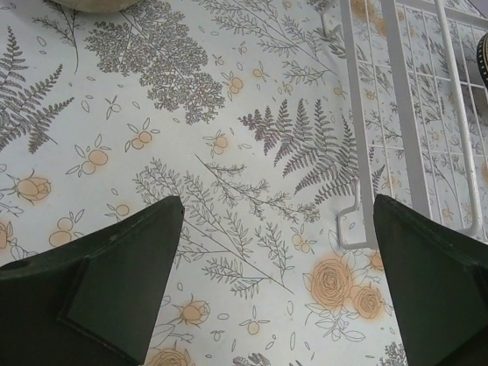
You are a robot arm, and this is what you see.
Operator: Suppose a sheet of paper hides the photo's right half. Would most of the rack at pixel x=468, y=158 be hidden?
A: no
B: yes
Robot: B
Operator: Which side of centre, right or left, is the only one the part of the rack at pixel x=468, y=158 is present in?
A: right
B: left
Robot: A
